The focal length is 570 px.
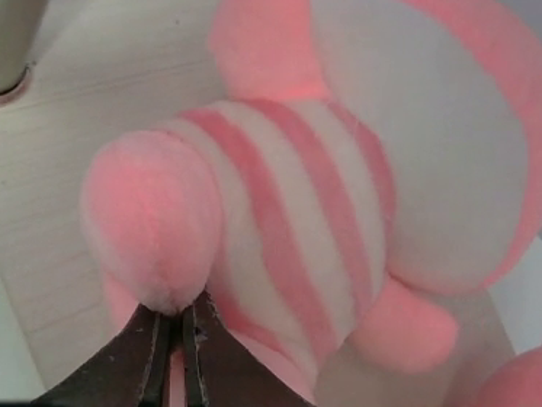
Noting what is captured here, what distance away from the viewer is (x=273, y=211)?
146 mm

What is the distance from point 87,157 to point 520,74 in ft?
0.42

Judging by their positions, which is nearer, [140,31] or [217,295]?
[217,295]

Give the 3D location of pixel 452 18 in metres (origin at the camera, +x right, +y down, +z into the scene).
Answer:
(0.049, -0.050, 0.163)

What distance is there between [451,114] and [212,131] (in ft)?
0.22

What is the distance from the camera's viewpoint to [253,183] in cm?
14.5

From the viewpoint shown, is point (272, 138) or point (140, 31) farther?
point (140, 31)

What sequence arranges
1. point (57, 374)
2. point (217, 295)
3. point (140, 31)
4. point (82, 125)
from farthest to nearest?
point (140, 31) → point (82, 125) → point (57, 374) → point (217, 295)

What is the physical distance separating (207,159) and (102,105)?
0.07m

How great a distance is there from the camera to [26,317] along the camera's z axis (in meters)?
0.16

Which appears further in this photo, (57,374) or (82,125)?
(82,125)

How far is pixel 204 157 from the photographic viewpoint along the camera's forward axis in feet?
0.45

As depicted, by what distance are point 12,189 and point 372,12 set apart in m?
0.12

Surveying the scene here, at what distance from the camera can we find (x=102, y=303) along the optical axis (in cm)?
17.1

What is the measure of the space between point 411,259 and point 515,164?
3.9 centimetres

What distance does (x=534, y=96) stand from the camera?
6.56 inches

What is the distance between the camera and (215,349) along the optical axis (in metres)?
0.10

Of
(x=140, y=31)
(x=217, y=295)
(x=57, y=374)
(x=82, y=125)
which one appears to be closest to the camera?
(x=217, y=295)

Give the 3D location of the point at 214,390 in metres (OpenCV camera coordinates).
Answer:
(-0.008, 0.026, 0.079)

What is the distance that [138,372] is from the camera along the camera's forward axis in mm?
85

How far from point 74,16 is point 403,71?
0.361 feet

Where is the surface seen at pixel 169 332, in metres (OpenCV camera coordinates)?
(-0.019, 0.024, 0.106)

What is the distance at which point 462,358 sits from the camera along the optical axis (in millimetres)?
244
